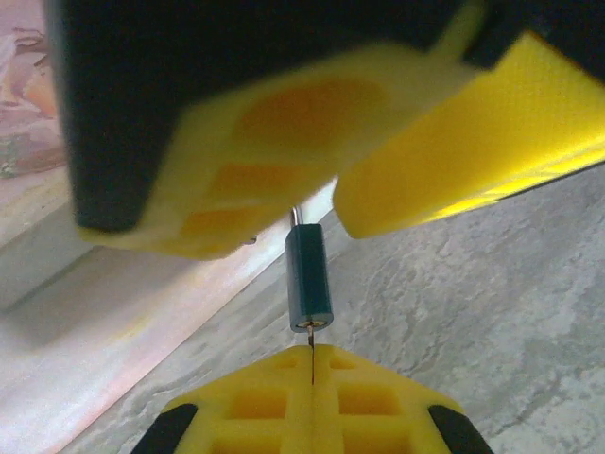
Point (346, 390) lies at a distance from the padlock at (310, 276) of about 3.3 cm.
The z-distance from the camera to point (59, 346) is 16.2 cm.
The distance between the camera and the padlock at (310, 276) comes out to 9.8 cm.
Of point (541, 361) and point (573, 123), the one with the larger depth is point (541, 361).
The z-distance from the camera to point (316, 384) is 7.1 cm.
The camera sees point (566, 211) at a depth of 15.1 cm.
